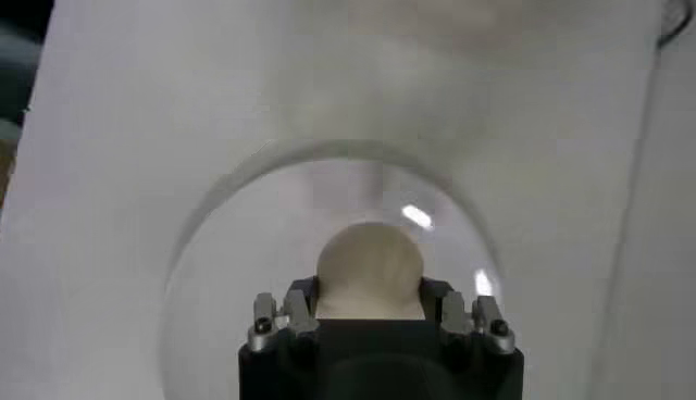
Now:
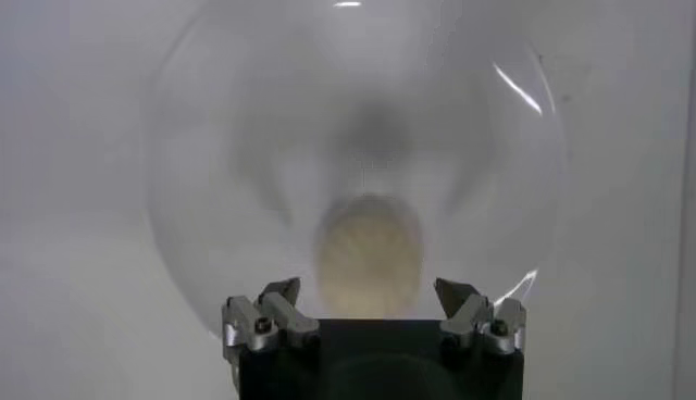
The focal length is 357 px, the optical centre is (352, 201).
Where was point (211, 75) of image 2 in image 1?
[232, 233]
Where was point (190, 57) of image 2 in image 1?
[218, 217]
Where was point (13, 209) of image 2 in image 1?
[39, 314]
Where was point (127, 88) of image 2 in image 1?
[159, 226]
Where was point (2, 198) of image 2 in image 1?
[32, 303]
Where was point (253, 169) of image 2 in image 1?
[252, 309]
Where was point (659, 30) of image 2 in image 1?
[593, 237]
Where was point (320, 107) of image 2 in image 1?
[316, 266]
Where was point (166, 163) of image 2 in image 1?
[180, 298]
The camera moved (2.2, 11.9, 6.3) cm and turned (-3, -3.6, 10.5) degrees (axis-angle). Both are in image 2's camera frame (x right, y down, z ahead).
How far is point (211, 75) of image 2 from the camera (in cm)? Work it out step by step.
Same point in image 1: (232, 233)
Lens distortion: small
With the camera's turn undone = (232, 233) rotated by (3, 3.6, -10.5) degrees = (263, 233)
Parallax in y = 233 - 75 = 158 px
Pixels from centre = 233 - 201 = 32 px
Depth = (focal length * move down - pixels from centre * move ahead) / parallax = (357 * 11.9 - 32 * 6.3) / 158 = (4248.3 - 201.6) / 158 = 4046.7 / 158 = 25.6 cm
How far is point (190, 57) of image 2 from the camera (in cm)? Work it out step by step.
Same point in image 1: (218, 217)
Lens distortion: small
With the camera's turn undone = (218, 217) rotated by (3, 3.6, -10.5) degrees = (247, 220)
Parallax in y = 220 - 57 = 163 px
Pixels from centre = 220 - 201 = 19 px
Depth = (focal length * move down - pixels from centre * move ahead) / parallax = (357 * 11.9 - 19 * 6.3) / 163 = (4248.3 - 119.7) / 163 = 4128.6 / 163 = 25.3 cm
